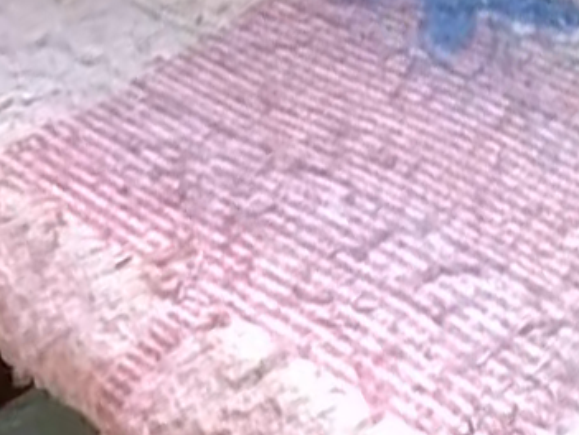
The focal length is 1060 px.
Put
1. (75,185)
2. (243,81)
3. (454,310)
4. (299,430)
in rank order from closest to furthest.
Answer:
1. (299,430)
2. (454,310)
3. (75,185)
4. (243,81)

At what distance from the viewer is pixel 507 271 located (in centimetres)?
29.7

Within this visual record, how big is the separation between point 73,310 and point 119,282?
1.5 cm

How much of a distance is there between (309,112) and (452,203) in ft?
0.210

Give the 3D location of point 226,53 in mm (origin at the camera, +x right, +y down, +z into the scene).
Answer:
(-22, -58, 377)

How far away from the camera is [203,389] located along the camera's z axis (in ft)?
0.897

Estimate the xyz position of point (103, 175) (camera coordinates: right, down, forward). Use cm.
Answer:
(-5.8, -1.3, 33.5)

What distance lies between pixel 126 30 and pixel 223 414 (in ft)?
0.551

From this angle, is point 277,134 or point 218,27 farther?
point 218,27

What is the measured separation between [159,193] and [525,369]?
0.124 meters

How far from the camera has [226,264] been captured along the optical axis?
11.86 inches

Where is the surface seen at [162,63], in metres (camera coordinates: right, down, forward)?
(-0.044, -0.053, 0.372)

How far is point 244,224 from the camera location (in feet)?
1.032

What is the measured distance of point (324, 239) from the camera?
307 millimetres

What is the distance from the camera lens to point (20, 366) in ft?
0.982

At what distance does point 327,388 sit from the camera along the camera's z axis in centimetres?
26.6

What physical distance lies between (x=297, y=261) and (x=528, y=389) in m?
0.075

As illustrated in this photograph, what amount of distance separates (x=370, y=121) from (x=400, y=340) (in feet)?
0.311

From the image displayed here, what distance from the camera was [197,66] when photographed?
1.225 feet

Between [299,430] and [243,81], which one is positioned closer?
[299,430]

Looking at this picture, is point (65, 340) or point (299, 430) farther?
point (65, 340)

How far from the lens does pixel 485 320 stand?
28.4cm

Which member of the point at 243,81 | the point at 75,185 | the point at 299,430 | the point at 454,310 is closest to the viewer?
the point at 299,430
